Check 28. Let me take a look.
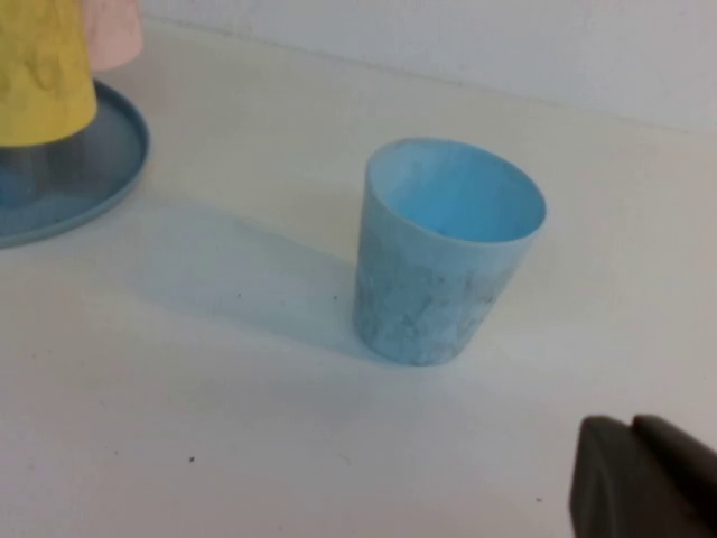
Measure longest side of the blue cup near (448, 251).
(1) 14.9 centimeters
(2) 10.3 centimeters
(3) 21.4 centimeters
(2) 10.3 centimeters
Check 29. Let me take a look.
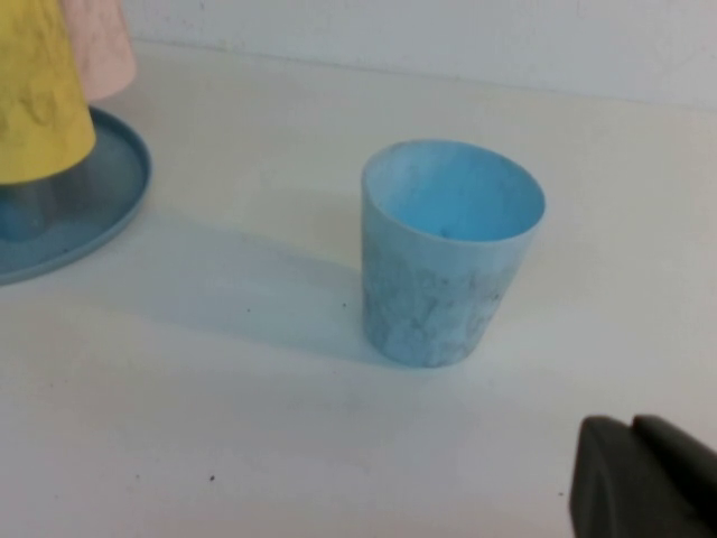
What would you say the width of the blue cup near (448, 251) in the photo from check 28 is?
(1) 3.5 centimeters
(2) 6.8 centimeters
(2) 6.8 centimeters
